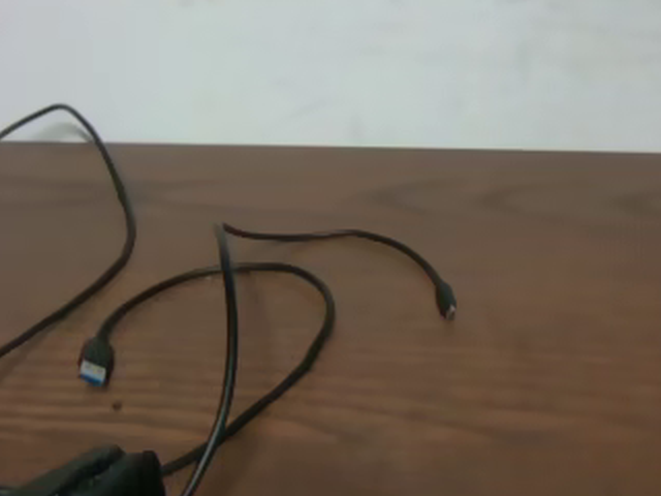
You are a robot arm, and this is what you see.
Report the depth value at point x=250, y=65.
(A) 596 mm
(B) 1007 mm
(A) 596 mm
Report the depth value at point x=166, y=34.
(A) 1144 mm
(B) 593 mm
(B) 593 mm
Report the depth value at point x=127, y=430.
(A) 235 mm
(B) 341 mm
(B) 341 mm
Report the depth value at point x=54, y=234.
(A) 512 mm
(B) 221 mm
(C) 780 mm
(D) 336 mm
(A) 512 mm
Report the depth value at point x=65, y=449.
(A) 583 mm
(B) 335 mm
(B) 335 mm
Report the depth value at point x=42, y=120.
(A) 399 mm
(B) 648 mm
(B) 648 mm
